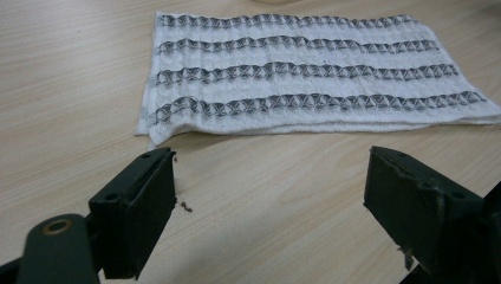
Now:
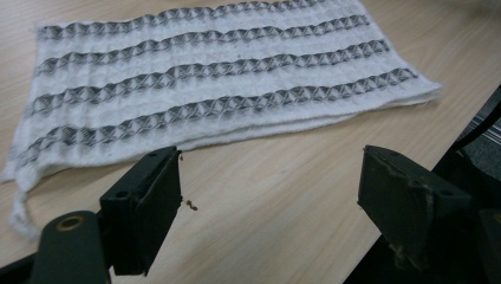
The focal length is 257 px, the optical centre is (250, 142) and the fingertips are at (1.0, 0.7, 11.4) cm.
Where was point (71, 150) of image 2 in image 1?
[196, 117]
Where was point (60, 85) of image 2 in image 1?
[177, 64]
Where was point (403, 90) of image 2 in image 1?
[473, 110]
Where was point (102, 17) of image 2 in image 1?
[203, 12]
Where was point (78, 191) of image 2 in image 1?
[195, 151]
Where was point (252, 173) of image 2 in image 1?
[339, 160]
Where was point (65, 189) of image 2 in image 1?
[185, 149]
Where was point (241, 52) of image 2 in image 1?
[326, 58]
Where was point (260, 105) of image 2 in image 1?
[346, 105]
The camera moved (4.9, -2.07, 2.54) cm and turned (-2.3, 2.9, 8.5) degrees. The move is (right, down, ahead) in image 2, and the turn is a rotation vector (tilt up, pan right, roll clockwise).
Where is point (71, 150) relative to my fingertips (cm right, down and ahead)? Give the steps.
Same point in image 1: (196, 117)
Lens distortion: small
Without the rotation = (196, 117) rotated by (2.3, -2.9, -8.5) degrees = (178, 116)
Shift in x = 178 - 71 = 107 px
Pixels from centre = 178 - 250 = -72 px
Depth = (focal length · move right - pixels from centre · move ahead) / shift = (257 · 4.9 - (-72) · 2.54) / 107 = (1259.3 - (-182.88)) / 107 = 1442.18 / 107 = 13.5 cm
Right of the camera = (x - centre x) · depth / focal length = (71 - 250) · 13.5 / 257 = -9.4 cm
Down from the camera = (y - centre y) · depth / focal length = (150 - 142) · 13.5 / 257 = 0.4 cm
From the fingertips = (right, down, depth) - fingertips = (-9.4, 0.4, 13.5) - (1.0, 0.7, 11.4) = (-10.4, -0.3, 2.1) cm
If I closed now, would that point be between the fingertips? no
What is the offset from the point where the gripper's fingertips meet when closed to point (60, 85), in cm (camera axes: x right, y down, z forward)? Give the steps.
Same point in image 1: (177, 64)
Lens distortion: small
Without the rotation = (177, 64) rotated by (2.3, -2.9, -8.5) degrees = (150, 64)
Shift in x = 150 - 60 = 90 px
Pixels from centre = 150 - 250 = -100 px
Depth = (focal length · move right - pixels from centre · move ahead) / shift = (257 · 4.9 - (-100) · 2.54) / 90 = (1259.3 - (-254)) / 90 = 1513.3 / 90 = 16.8 cm
Right of the camera = (x - centre x) · depth / focal length = (60 - 250) · 16.8 / 257 = -12.4 cm
Down from the camera = (y - centre y) · depth / focal length = (85 - 142) · 16.8 / 257 = -3.7 cm
From the fingertips = (right, down, depth) - fingertips = (-12.4, -3.7, 16.8) - (1.0, 0.7, 11.4) = (-13.4, -4.4, 5.4) cm
If I closed now, would that point be between the fingertips? no
